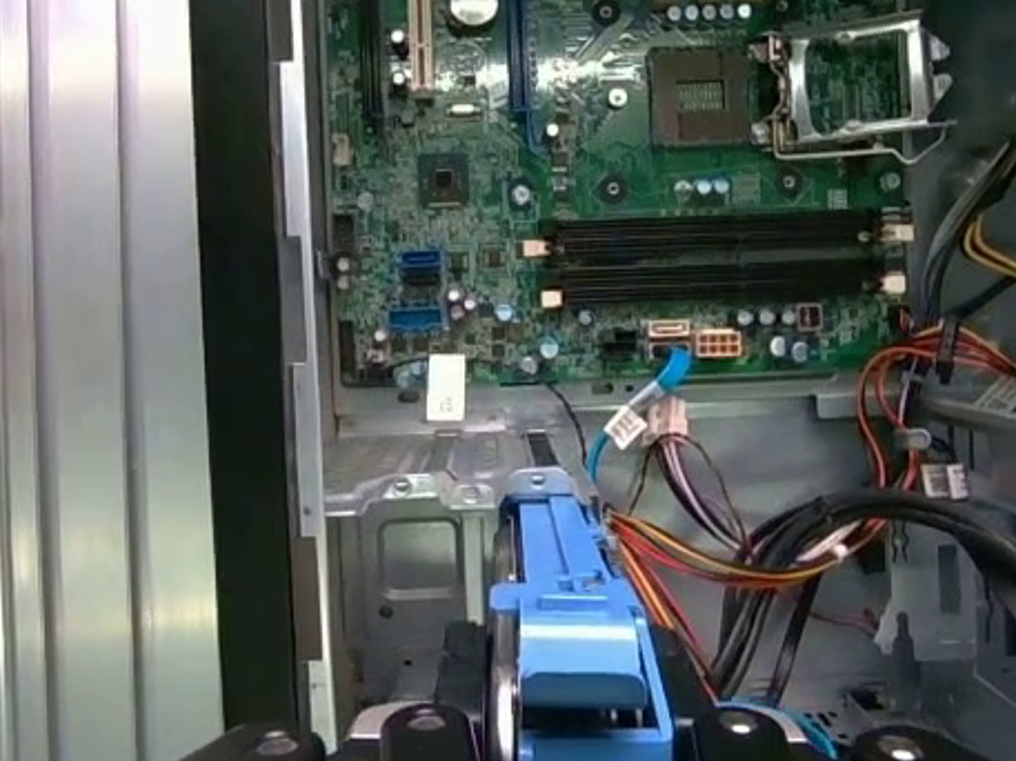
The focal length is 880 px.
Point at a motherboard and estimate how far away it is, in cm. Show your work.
Location: (568, 194)
Opposite edges: (326, 97), (791, 87)
Size in pixels = √((791 - 326)² + (97 - 87)²) = 465 px
Physical size ≈ 19.5 cm
Depth = focal length · physical size / size in pixels = 880 · 19.5 / 465 = 36.9 cm
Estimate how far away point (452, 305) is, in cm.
36.7
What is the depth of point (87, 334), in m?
0.393
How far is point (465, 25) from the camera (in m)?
0.366
